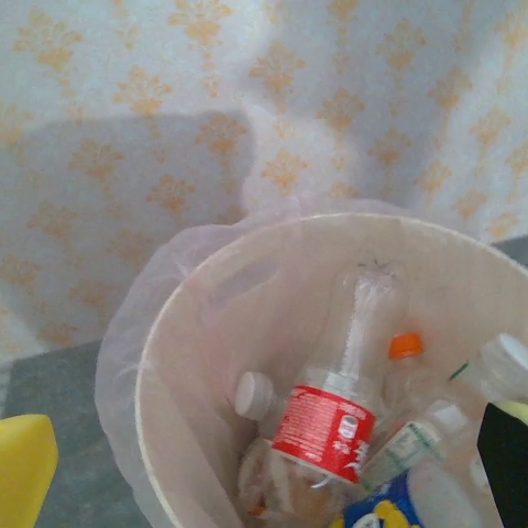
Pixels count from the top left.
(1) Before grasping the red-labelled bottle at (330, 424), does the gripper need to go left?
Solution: No
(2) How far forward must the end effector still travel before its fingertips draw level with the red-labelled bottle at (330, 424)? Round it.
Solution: 14 centimetres forward.
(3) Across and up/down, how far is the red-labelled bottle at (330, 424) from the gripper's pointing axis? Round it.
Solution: 4 centimetres right and 14 centimetres down.
